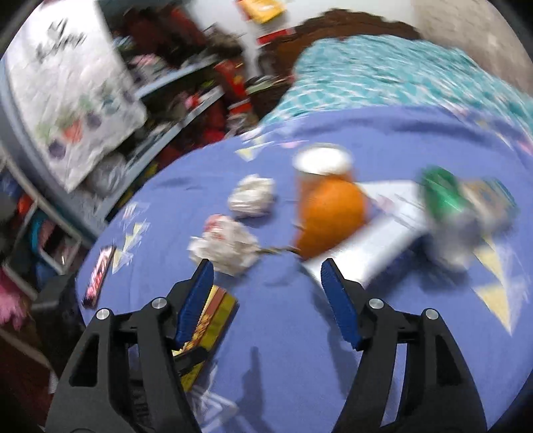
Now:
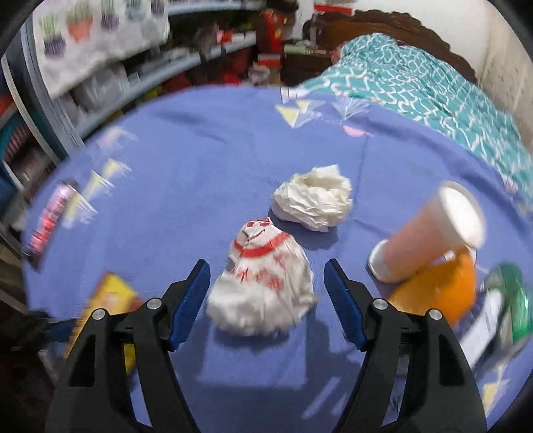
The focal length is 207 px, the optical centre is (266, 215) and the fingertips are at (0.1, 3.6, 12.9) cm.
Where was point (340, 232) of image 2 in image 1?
[276, 212]
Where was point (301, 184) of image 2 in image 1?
[239, 192]
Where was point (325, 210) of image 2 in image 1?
[252, 200]
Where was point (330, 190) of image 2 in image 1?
[256, 188]
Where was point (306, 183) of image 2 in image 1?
[242, 190]
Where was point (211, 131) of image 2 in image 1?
[196, 185]
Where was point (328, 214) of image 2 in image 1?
[255, 201]
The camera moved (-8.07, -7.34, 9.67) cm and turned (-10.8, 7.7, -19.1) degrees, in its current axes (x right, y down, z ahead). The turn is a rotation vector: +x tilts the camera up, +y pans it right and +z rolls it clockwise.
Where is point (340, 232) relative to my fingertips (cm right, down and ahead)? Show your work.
Match in image 1: (276, 212)
Lens distortion: small
Corrected for the turn = (276, 212) rotated by (10.8, -7.7, 19.1) degrees = (256, 172)
Parallax in x = 256 - 340 = -84 px
Pixels from centre = 256 - 266 = -10 px
Depth = (focal length × move right - pixels from centre × move ahead) / parallax = (207 × (-8.07) - (-10) × 9.67) / (-84) = (-1670.49 - (-96.7)) / (-84) = -1573.79 / (-84) = 18.7 cm
Right of the camera ≈ 7.0 cm
Down from the camera ≈ 1.6 cm
From the fingertips = (right, down, depth) - fingertips = (7.0, 1.6, 18.7) - (0.1, 3.6, 12.9) = (6.9, -2.0, 5.8) cm
Between the fingers? no
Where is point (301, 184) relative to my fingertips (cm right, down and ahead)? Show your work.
Match in image 1: (239, 192)
Lens distortion: small
Corrected for the turn = (239, 192) rotated by (10.8, -7.7, 19.1) degrees = (225, 138)
Parallax in x = 225 - 301 = -76 px
Pixels from centre = 225 - 266 = -41 px
Depth = (focal length × move right - pixels from centre × move ahead) / parallax = (207 × (-8.07) - (-41) × 9.67) / (-76) = (-1670.49 - (-396.47)) / (-76) = -1274.02 / (-76) = 16.8 cm
Right of the camera = (x - centre x) × depth / focal length = (301 - 266) × 16.8 / 207 = 2.8 cm
Down from the camera = (y - centre y) × depth / focal length = (184 - 215) × 16.8 / 207 = -2.5 cm
From the fingertips = (right, down, depth) - fingertips = (2.8, -2.5, 16.8) - (0.1, 3.6, 12.9) = (2.7, -6.1, 3.9) cm
Between the fingers? no
